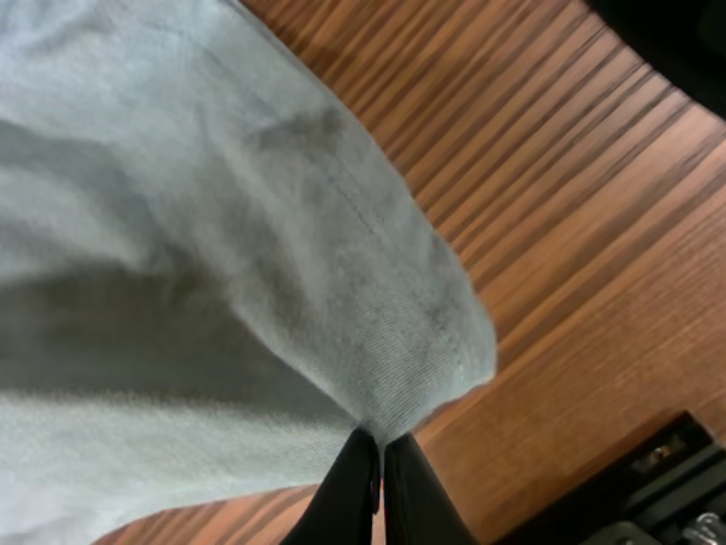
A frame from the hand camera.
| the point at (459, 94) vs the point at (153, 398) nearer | the point at (459, 94) |
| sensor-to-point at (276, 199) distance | 17.2 centimetres |
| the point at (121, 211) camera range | 17.4 centimetres |
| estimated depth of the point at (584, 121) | 16.2 centimetres |
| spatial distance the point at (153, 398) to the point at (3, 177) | 9.6 centimetres |
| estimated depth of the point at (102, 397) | 19.8 centimetres |
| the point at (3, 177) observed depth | 16.7 centimetres |
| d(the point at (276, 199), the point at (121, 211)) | 5.4 centimetres |
